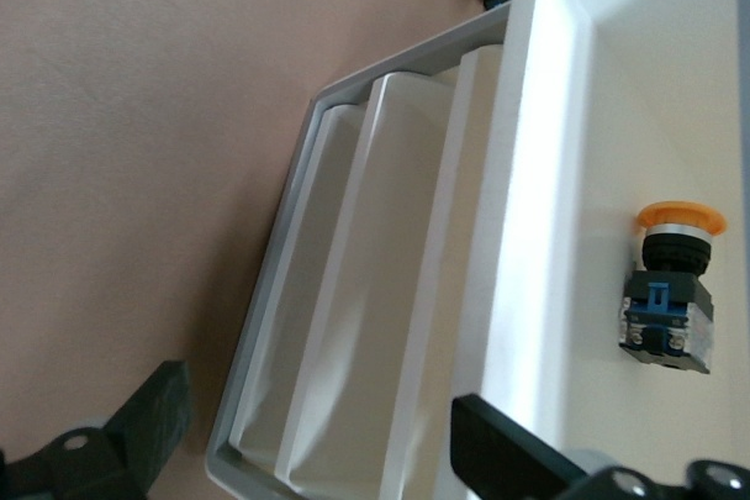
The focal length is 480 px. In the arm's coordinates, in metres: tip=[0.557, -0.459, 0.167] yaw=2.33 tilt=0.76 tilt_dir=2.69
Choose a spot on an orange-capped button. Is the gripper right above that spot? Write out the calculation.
Orange-capped button: pixel (675, 284)
Going straight down, the gripper lands at: (158, 346)
Offset right in the picture: about 0.144 m
Offset up in the picture: about 0.033 m
Picture right, in the arm's axes = (cos(yaw), sin(yaw)) = (cos(2.33), sin(2.33)) = (-0.688, 0.725)
Picture up, in the arm's axes = (-sin(yaw), cos(yaw)) = (-0.725, -0.688)
Move = offset right * picture right + offset up * picture up = 0.144 * (-0.688, 0.725) + 0.033 * (-0.725, -0.688) = (-0.123, 0.082) m
New position = tip + move = (0.557, -0.459) + (-0.123, 0.082) = (0.434, -0.377) m
Length of the move = sqrt((-0.123)^2 + 0.082^2) = 0.148 m
Lined up (within 0.02 m)? 0.148 >= 0.02, so no
